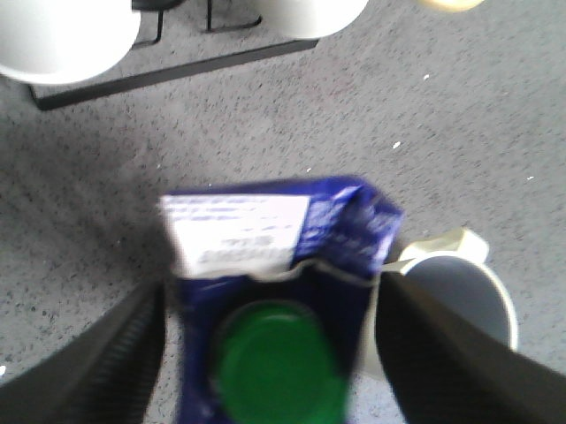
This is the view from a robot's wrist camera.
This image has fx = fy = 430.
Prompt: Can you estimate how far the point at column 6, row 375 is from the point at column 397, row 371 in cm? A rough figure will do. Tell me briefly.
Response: 28 cm or so.

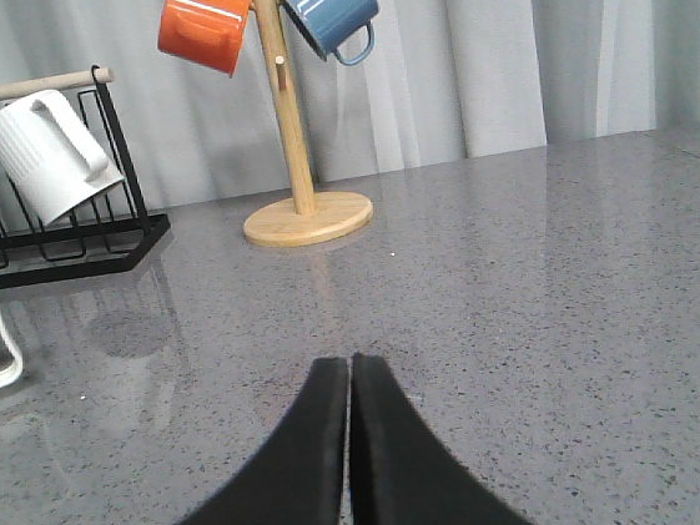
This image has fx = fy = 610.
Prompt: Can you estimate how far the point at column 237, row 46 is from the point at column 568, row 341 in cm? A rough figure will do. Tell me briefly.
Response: 37 cm or so.

